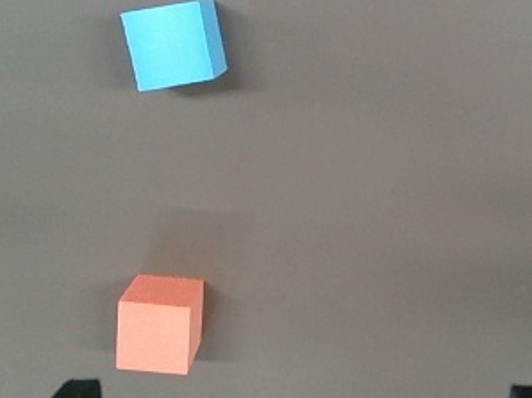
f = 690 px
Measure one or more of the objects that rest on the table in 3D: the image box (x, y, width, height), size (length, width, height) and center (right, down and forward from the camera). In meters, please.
orange cube: [116, 275, 88, 100]; [0.068, 0.066, 0.055]; [-0.087, 0.105, 0.632] m

